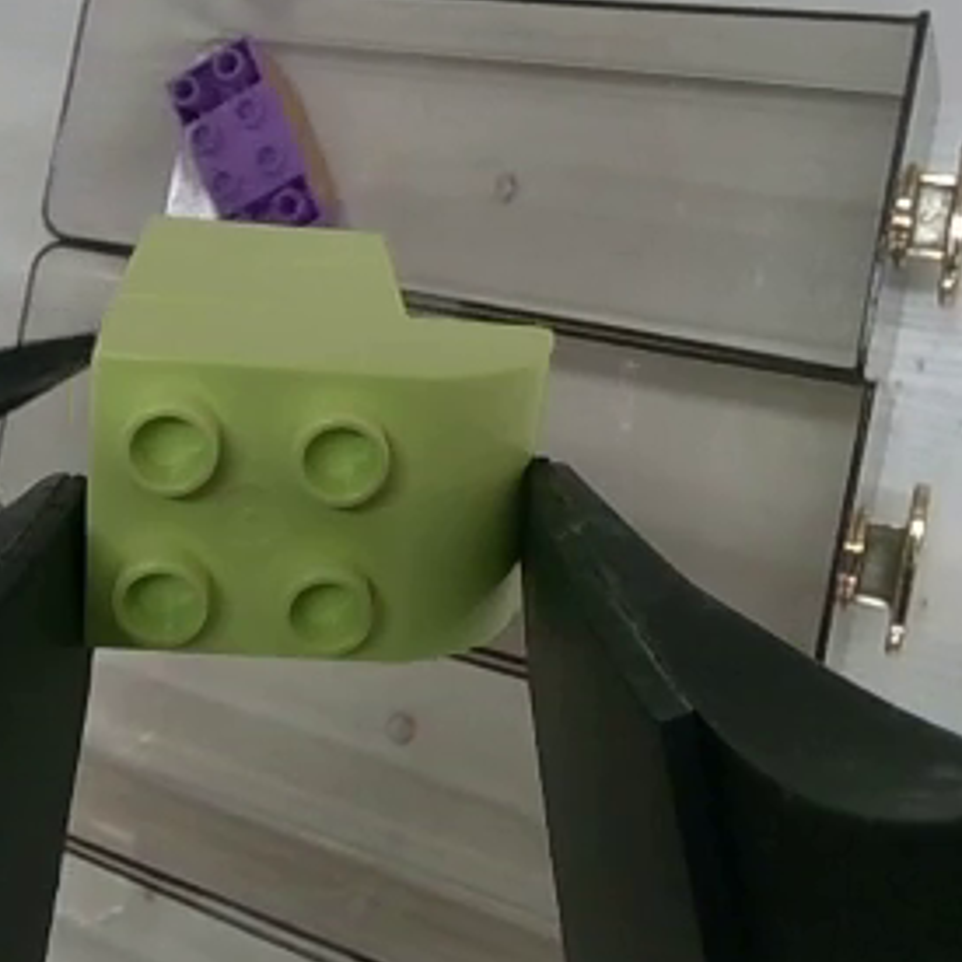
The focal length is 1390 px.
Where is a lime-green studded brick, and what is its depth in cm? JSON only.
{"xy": [309, 453], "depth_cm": 13.4}
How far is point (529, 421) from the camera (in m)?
0.142
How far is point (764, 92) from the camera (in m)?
0.367
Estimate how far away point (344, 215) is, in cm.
41.6
